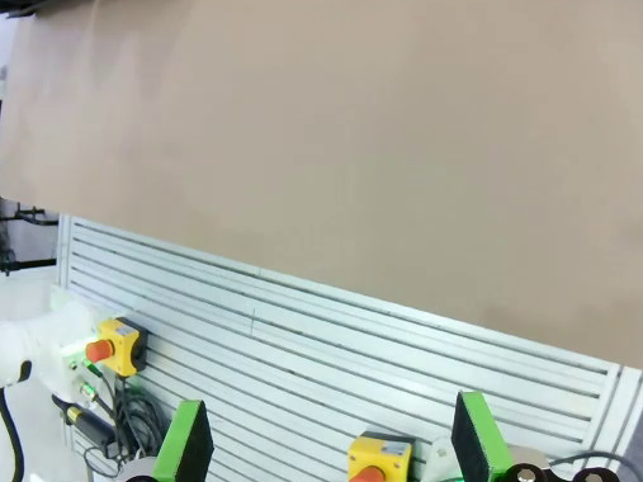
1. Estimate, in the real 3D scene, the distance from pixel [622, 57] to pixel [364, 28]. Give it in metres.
0.237
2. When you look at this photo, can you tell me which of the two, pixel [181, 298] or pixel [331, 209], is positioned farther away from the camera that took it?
pixel [181, 298]
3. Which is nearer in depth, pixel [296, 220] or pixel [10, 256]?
pixel [296, 220]
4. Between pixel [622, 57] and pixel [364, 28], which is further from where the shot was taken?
pixel [364, 28]
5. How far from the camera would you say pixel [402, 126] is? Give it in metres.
0.400
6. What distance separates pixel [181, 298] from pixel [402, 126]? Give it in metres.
0.476
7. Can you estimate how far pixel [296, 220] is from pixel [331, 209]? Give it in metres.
0.040
